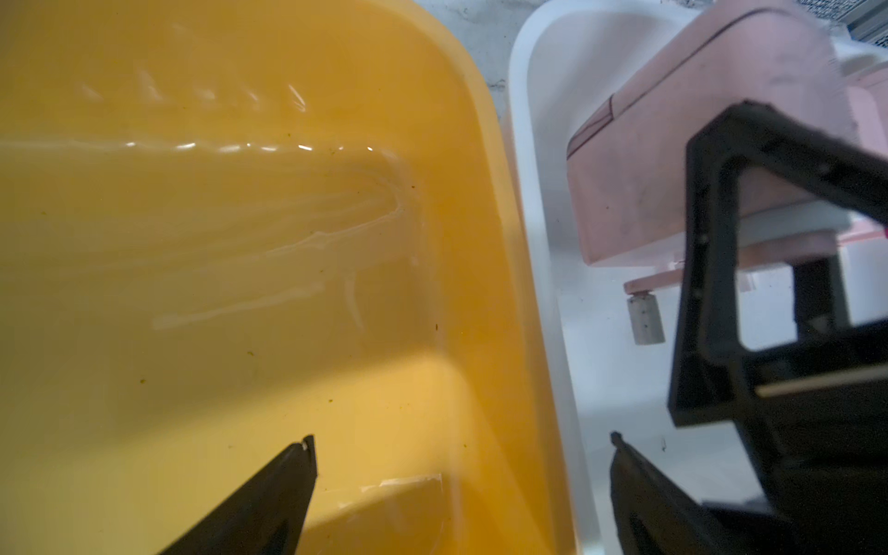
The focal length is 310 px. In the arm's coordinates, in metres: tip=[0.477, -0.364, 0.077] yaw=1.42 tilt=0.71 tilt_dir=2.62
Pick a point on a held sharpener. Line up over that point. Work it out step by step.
Held sharpener: at (673, 144)
Going straight down, the gripper lands at: (417, 414)
Error right in the image ≈ 0.073 m
Error up in the image ≈ 0.096 m
Image right, in the arm's axes = (cos(yaw), sin(yaw)) = (cos(1.42), sin(1.42)) = (0.150, 0.989)
Image up, in the arm's axes = (-sin(yaw), cos(yaw)) = (-0.989, 0.150)
Move = error right * image right + error up * image up = 0.073 * (0.150, 0.989) + 0.096 * (-0.989, 0.150) = (-0.084, 0.087) m
Target = tip + move = (0.477, -0.364) + (-0.084, 0.087) = (0.393, -0.277) m
Distance to move = sqrt((-0.084)^2 + 0.087^2) = 0.121 m
Lined up already (within 0.02 m)? 0.121 >= 0.02, so no
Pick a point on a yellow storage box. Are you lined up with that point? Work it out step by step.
Yellow storage box: at (241, 241)
Going straight down, the gripper lands at: (417, 414)
Error right in the image ≈ -0.082 m
Error up in the image ≈ 0.076 m
Image right, in the arm's axes = (cos(yaw), sin(yaw)) = (cos(1.42), sin(1.42)) = (0.150, 0.989)
Image up, in the arm's axes = (-sin(yaw), cos(yaw)) = (-0.989, 0.150)
Move = error right * image right + error up * image up = -0.082 * (0.150, 0.989) + 0.076 * (-0.989, 0.150) = (-0.087, -0.070) m
Target = tip + move = (0.477, -0.364) + (-0.087, -0.070) = (0.390, -0.434) m
Distance to move = sqrt((-0.087)^2 + (-0.070)^2) = 0.112 m
Lined up (within 0.02 m)? 0.112 >= 0.02, so no
